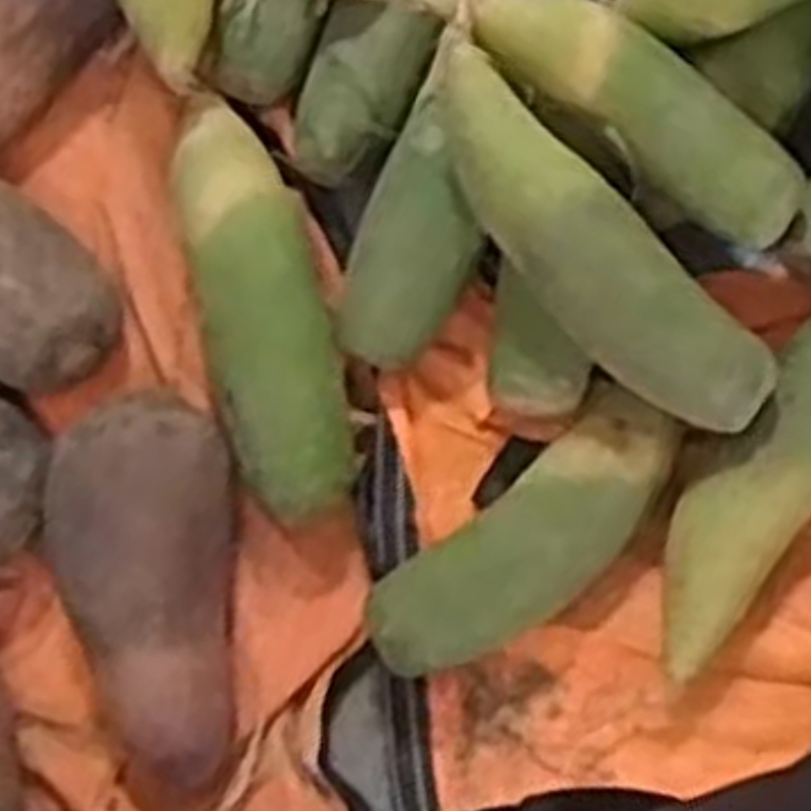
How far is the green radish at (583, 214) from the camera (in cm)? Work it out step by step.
Edge pixels: (437, 98), (750, 424)
Real size ≈ 19.8 cm
Size in the image = √((750 − 437)² + (424 − 98)²) = 452 px
Focal length ≈ 1570 px
Depth = focal length × real size ÷ size in the image = 1570 × 19.8 ÷ 452 = 68.8 cm
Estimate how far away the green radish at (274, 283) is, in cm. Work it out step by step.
Edge pixels: (206, 94), (314, 518)
Real size ≈ 20.2 cm
Size in the image = √((314 − 206)² + (518 − 94)²) = 438 px
Depth = focal length × real size ÷ size in the image = 1570 × 20.2 ÷ 438 = 72.4 cm
